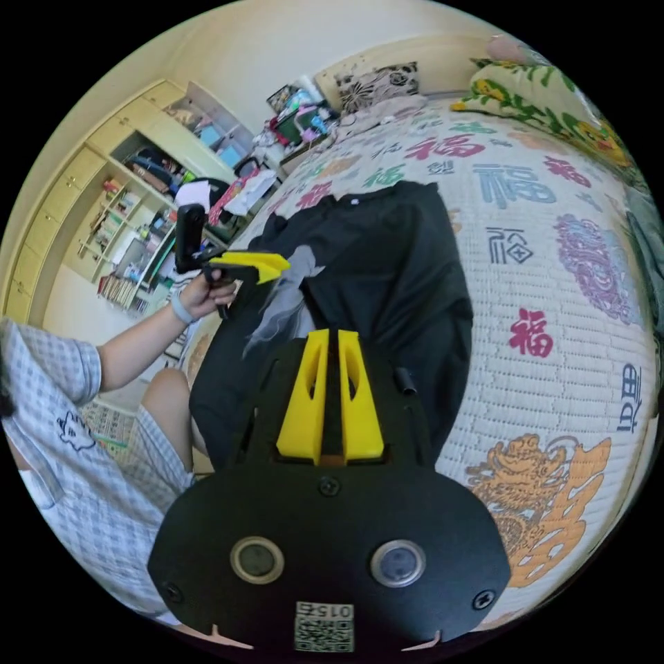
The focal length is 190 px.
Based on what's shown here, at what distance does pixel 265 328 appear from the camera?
387mm

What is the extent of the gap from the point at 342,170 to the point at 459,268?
66.8 centimetres

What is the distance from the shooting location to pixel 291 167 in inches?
61.55

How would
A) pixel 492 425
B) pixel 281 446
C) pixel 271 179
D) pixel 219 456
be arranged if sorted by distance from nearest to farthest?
1. pixel 281 446
2. pixel 492 425
3. pixel 219 456
4. pixel 271 179

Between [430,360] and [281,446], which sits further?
[430,360]

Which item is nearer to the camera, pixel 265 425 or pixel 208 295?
pixel 265 425

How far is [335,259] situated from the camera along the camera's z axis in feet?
1.04

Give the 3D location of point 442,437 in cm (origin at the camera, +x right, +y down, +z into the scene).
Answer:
(10.6, 9.5, 15.8)

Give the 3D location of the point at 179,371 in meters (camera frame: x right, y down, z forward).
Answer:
(-0.582, 0.122, 0.603)

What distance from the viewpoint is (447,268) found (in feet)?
0.69

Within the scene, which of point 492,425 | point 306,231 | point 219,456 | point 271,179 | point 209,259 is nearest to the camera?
point 492,425

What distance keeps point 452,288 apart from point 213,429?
0.53m

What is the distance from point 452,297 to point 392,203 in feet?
0.83

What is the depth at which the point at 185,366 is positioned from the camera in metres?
0.62

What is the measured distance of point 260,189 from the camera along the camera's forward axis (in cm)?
129.0

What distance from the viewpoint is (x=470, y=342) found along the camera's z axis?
0.588 feet

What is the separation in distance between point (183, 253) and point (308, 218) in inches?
13.85

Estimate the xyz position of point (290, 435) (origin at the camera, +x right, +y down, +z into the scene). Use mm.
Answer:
(-15, 34, 63)

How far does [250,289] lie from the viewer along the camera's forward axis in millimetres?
499

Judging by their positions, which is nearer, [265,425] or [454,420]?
[265,425]

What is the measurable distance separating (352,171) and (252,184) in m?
1.32

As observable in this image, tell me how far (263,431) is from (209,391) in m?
0.48

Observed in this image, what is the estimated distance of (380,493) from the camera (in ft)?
0.14
